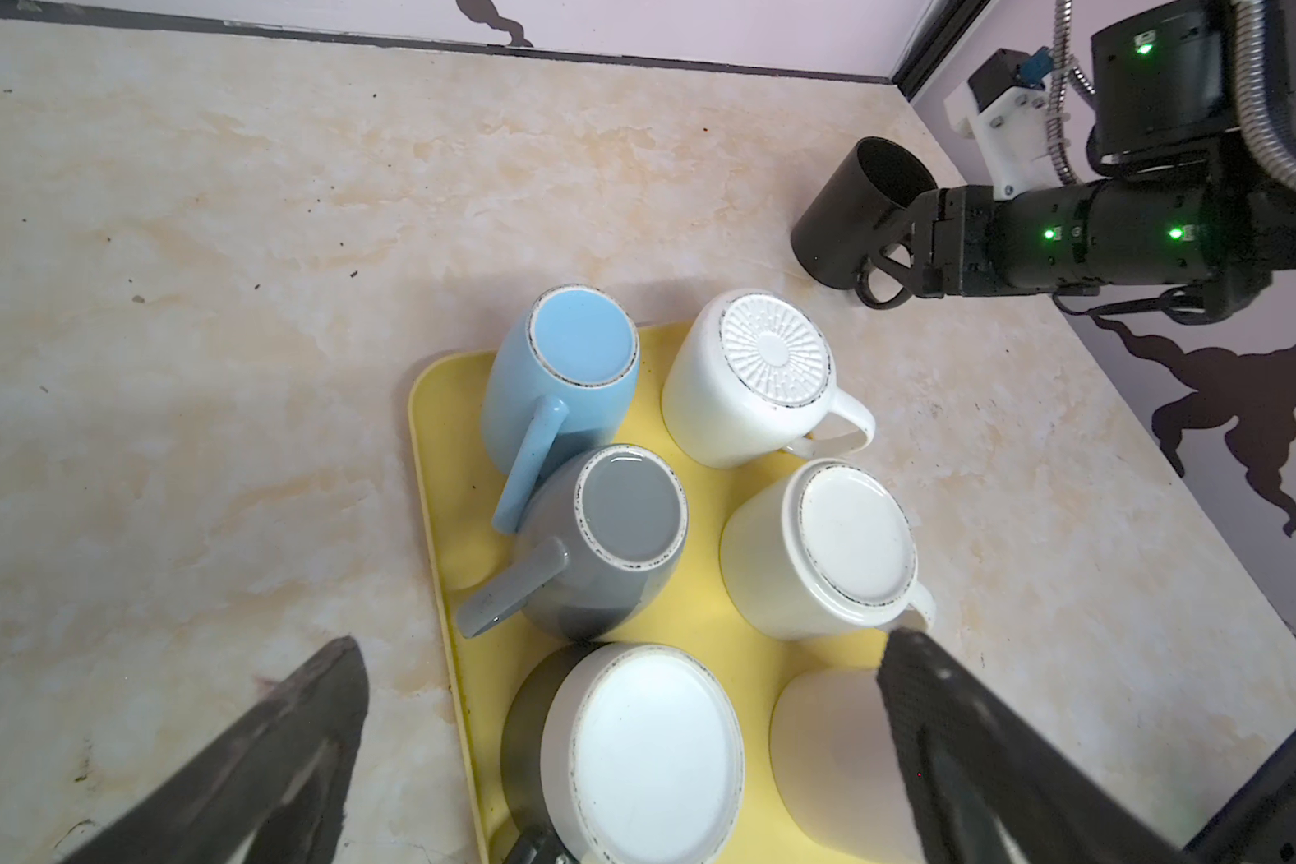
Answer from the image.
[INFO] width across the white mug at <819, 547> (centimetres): 10.7
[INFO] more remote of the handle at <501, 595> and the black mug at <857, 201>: black mug
